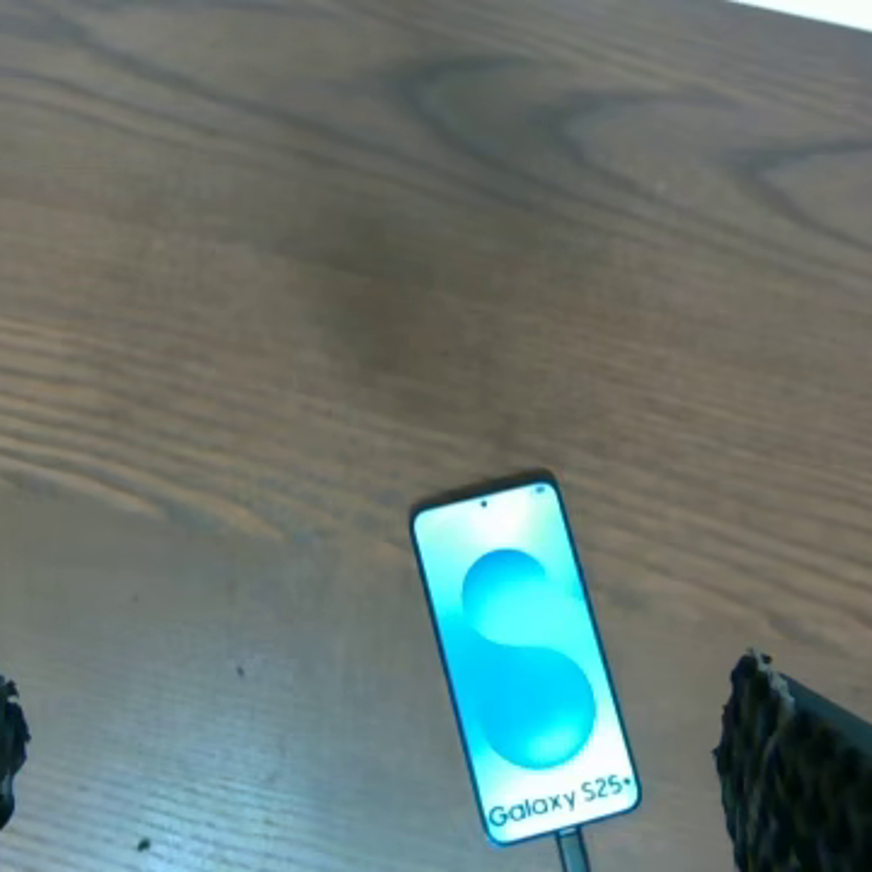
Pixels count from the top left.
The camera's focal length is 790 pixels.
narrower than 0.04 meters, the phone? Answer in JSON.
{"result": false}
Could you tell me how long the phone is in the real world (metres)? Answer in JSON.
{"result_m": 0.163}
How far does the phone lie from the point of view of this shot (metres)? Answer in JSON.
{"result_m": 0.365}
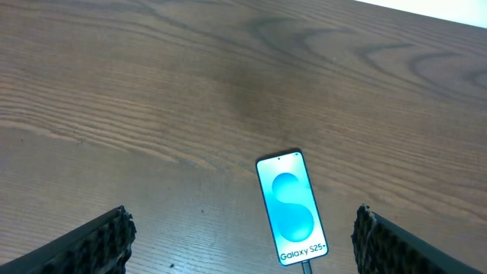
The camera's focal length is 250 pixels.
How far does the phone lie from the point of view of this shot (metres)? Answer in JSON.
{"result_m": 0.364}
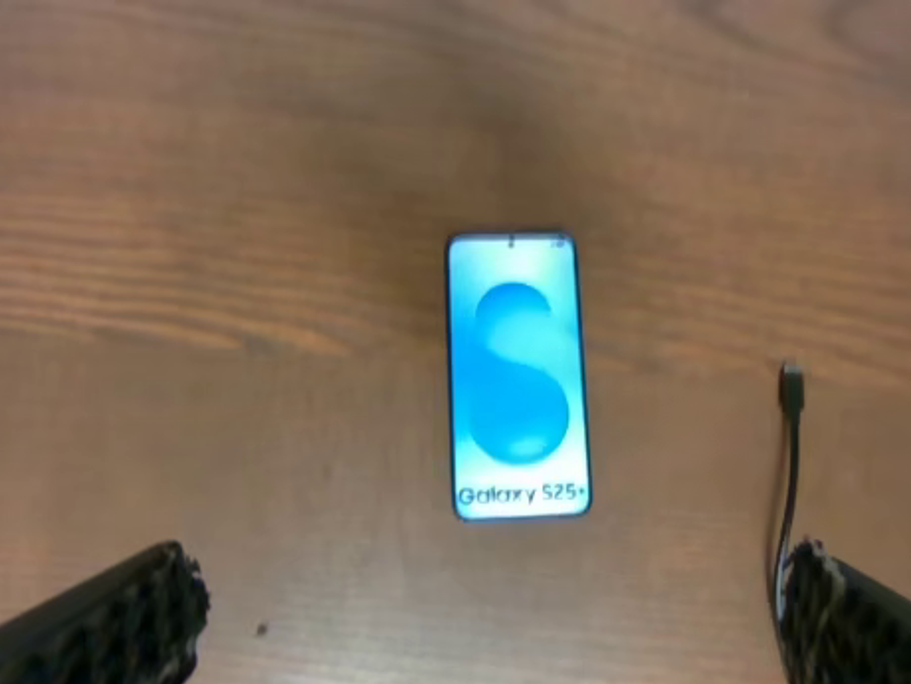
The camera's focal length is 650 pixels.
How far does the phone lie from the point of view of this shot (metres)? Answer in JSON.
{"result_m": 0.361}
